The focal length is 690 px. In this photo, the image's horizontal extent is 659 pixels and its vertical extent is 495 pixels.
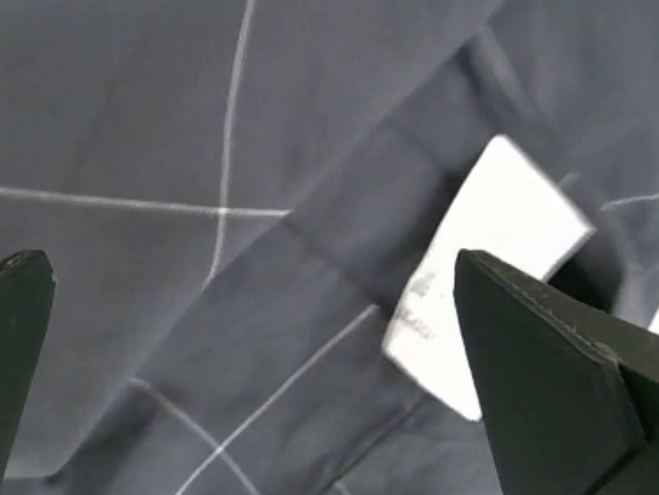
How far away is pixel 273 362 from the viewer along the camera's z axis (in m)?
0.23

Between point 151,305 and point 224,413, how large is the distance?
0.177 feet

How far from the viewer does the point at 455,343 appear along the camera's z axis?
0.23m

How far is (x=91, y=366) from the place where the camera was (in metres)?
0.21

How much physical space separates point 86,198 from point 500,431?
0.12m

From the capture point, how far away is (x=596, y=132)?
213mm

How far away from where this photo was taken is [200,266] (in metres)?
0.20

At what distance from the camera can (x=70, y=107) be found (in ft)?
0.57

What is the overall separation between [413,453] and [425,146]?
0.12m

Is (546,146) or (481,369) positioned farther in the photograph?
(546,146)

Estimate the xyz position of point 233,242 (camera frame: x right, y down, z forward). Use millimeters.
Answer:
(-29, -2, 202)

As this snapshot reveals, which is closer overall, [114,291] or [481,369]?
[481,369]

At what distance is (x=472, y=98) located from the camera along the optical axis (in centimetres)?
20.1

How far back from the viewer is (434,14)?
0.18 m

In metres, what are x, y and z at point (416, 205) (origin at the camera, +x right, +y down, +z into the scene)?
(0.027, -0.013, 0.213)

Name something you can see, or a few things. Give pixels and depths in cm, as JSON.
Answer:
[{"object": "pillowcase", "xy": [147, 25], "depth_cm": 16.9}, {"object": "white label", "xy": [506, 209], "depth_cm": 21.9}]

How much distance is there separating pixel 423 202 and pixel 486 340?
86 millimetres
